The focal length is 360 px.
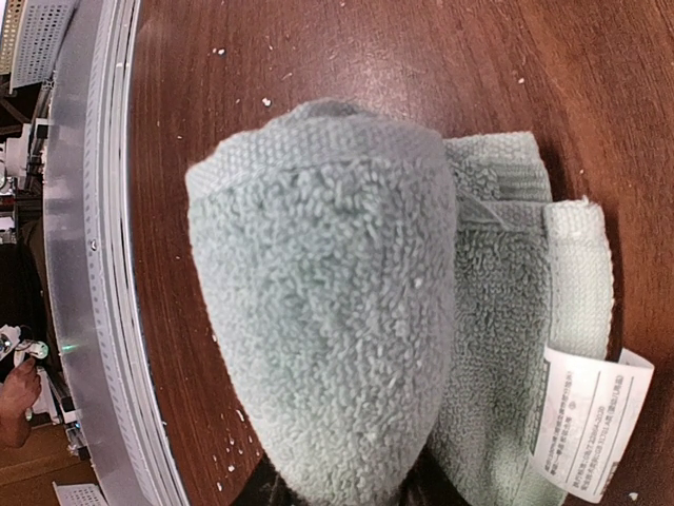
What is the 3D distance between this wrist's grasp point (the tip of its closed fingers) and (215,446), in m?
0.127

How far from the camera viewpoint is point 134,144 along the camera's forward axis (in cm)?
21.4

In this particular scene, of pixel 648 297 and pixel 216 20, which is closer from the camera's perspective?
pixel 648 297

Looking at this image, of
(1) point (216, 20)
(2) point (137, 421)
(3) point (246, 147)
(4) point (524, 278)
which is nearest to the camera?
(3) point (246, 147)

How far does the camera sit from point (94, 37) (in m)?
0.310

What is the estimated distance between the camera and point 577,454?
0.205 ft

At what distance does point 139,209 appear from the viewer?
209mm

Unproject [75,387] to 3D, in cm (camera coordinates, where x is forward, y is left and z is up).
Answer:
(48.0, 47.5, -24.2)

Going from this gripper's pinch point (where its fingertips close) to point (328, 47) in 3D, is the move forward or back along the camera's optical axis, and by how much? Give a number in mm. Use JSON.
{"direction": "forward", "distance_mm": 18}

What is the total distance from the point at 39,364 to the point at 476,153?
1.075 metres

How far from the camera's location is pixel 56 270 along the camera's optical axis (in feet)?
1.508

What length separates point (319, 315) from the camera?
0.054 metres

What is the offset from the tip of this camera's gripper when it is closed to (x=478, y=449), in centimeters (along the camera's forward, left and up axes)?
(-1.3, -3.4, 0.2)

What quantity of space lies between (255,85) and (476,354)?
0.126m

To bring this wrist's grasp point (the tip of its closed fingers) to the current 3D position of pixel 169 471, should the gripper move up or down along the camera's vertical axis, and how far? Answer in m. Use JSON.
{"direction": "down", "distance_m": 0.129}

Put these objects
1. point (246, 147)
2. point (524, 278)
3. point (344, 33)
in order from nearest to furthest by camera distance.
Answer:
point (246, 147), point (524, 278), point (344, 33)

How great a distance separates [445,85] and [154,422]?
292 mm

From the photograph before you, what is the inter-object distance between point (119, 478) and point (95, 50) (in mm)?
570

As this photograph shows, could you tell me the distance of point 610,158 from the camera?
6.5 centimetres

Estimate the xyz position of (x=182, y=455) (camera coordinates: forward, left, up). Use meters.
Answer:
(0.211, 0.115, -0.148)

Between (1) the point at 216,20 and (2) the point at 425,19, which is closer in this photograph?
(2) the point at 425,19

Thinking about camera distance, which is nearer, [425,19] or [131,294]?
[425,19]

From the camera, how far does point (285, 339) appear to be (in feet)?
0.183

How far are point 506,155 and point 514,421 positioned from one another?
65 millimetres

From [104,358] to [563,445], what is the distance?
371 millimetres

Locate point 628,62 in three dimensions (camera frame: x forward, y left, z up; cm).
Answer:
(5.8, -6.9, 4.5)

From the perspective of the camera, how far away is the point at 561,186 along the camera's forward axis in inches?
2.87
